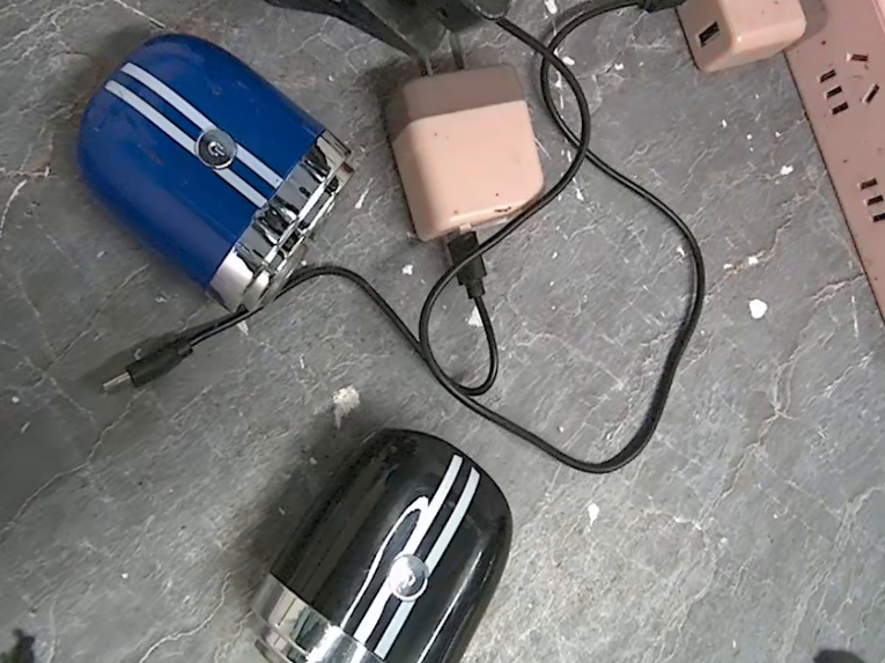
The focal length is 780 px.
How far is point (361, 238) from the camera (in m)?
0.250
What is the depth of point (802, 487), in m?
0.283
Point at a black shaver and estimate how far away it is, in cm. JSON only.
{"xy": [376, 594], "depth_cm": 19.9}
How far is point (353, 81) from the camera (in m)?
0.258
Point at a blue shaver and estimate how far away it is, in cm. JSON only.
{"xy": [222, 174], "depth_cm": 20.7}
